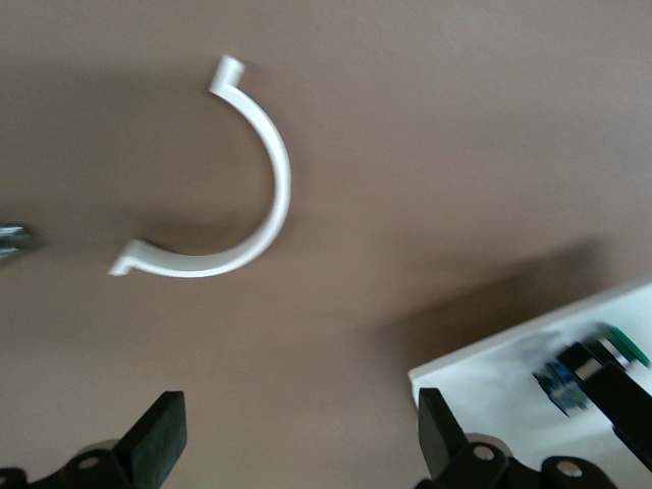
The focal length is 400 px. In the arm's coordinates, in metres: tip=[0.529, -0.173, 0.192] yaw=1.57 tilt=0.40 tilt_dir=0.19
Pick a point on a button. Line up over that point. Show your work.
Button: pixel (588, 366)
Spot straight below the gripper: (297, 216)
Error right in the image ≈ 0.227 m
Error up in the image ≈ -0.105 m
Image right, in the arm's axes = (cos(yaw), sin(yaw)) = (cos(1.57), sin(1.57)) = (0.001, 1.000)
Image up, in the arm's axes = (-sin(yaw), cos(yaw)) = (-1.000, 0.001)
Move = error right * image right + error up * image up = 0.227 * (0.001, 1.000) + (-0.105) * (-1.000, 0.001) = (0.105, 0.227) m
Goal = tip + move = (0.529, -0.173) + (0.105, 0.227) = (0.634, 0.054) m
Distance to move = sqrt(0.105^2 + 0.227^2) = 0.250 m
Lined up already (within 0.02 m)? 0.250 >= 0.02, so no
